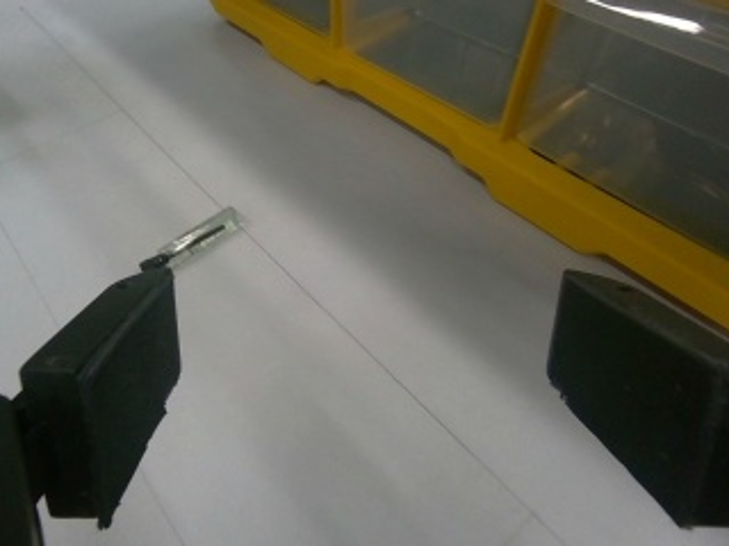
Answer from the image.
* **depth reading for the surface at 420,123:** 268 mm
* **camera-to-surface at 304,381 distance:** 193 mm
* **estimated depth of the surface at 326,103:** 304 mm
